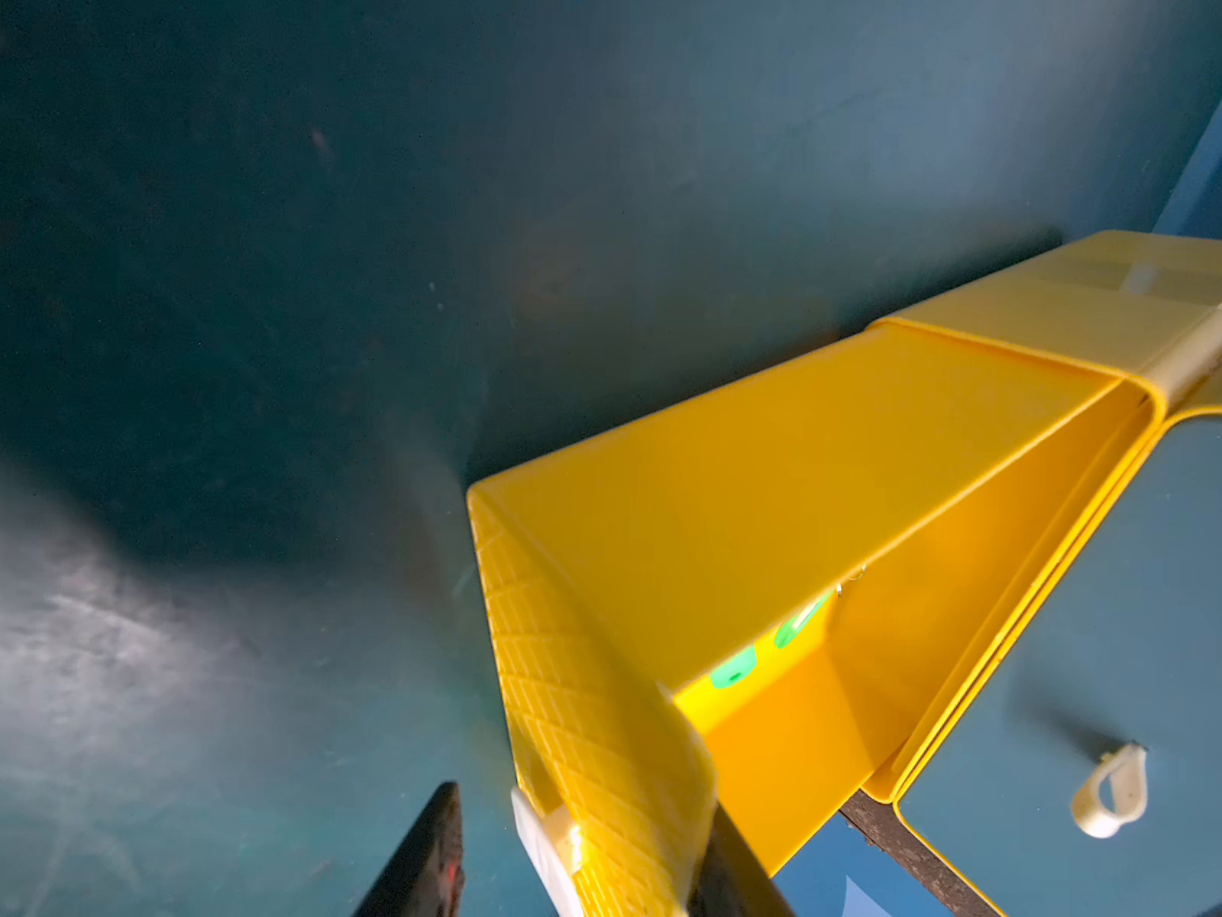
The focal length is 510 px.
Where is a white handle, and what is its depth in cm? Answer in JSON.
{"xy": [1123, 766], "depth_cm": 14.2}
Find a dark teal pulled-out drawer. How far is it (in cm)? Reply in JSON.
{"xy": [1164, 651], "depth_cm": 13.5}
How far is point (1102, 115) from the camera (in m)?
0.20
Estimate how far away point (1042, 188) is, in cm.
20.0
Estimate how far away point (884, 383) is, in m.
0.12
